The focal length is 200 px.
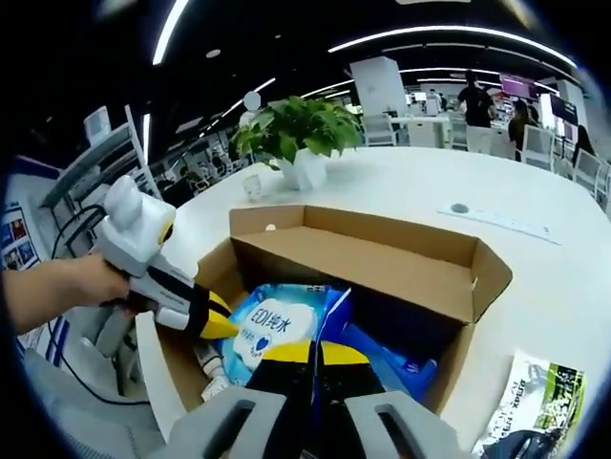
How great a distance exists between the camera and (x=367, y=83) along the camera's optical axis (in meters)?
3.857

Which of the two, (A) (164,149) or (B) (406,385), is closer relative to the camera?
(B) (406,385)

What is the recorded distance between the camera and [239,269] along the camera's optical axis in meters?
0.287

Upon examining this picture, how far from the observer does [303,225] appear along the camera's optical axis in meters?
0.377

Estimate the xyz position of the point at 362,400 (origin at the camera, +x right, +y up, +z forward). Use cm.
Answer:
(1.6, -5.1, 5.2)

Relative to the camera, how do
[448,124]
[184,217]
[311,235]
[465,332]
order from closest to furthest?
1. [465,332]
2. [311,235]
3. [184,217]
4. [448,124]

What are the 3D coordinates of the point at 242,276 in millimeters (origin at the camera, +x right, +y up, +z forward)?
(-110, -47, 293)

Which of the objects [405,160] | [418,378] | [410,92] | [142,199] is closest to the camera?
[418,378]

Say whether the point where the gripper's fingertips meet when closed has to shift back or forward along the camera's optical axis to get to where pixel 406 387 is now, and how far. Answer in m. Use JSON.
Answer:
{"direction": "back", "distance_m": 0.024}

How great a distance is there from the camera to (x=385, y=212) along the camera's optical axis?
384 mm

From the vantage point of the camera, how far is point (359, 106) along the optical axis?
14.406 feet

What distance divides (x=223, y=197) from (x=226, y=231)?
0.479 metres

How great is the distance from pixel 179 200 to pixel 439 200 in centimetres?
267.8

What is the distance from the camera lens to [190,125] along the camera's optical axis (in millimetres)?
4046

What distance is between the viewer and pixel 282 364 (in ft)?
0.251

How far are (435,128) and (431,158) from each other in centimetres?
246.4

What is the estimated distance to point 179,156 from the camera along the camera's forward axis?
4.301m

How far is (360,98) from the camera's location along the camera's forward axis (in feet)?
13.857

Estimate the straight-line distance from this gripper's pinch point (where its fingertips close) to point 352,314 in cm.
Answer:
3.1

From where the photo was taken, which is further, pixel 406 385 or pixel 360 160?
pixel 360 160

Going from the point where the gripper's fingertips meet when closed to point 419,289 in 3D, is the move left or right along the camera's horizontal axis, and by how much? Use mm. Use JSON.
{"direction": "right", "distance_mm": 68}

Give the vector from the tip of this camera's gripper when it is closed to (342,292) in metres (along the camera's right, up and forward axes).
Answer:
(0.009, 0.021, 0.017)

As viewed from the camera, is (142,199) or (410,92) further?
(410,92)

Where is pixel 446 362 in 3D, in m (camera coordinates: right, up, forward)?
(0.080, -0.071, 0.088)

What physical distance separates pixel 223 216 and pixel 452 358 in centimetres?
71.7

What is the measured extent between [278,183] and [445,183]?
62.1cm

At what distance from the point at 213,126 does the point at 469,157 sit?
6091 millimetres
